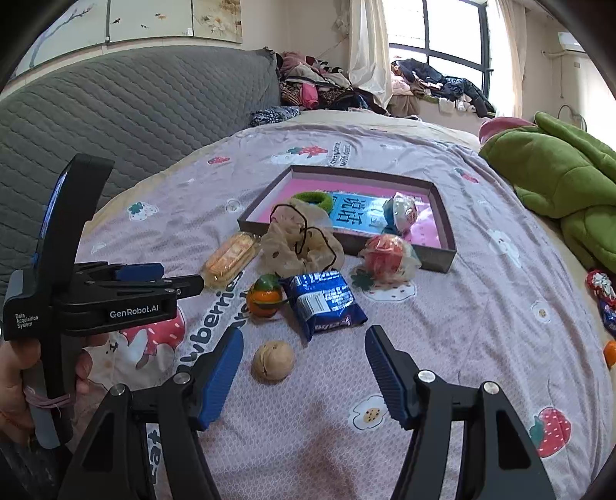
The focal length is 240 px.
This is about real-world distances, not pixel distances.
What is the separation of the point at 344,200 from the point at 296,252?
181 millimetres

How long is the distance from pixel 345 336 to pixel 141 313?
16.6cm

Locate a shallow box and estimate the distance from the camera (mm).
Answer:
(346, 240), 287 mm

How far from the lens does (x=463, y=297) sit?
22.8 centimetres

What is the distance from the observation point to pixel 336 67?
1.78 meters

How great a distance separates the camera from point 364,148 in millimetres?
619

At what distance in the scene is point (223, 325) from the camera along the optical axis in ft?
0.74

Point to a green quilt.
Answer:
(566, 180)

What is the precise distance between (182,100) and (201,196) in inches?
26.84

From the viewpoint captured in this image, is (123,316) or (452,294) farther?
(452,294)

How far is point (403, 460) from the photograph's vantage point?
11.9 centimetres

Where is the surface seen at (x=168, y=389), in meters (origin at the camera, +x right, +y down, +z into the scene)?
(-0.048, 0.043, 0.065)

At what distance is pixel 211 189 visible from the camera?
46.7 cm

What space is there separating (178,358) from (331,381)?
143 millimetres

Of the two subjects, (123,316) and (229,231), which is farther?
(229,231)

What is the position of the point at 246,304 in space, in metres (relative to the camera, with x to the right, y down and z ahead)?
(-0.065, 0.038, 0.253)

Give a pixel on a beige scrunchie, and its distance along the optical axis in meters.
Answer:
[298, 246], 0.276 meters

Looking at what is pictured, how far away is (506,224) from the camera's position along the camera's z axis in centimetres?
33.7

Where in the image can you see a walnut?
[272, 360]

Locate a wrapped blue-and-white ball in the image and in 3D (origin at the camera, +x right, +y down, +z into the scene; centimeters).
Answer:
(402,210), at (13.3, -8.0, 29.7)

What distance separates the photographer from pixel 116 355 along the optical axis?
188 mm

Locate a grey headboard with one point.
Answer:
(127,115)

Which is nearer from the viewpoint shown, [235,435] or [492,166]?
[235,435]
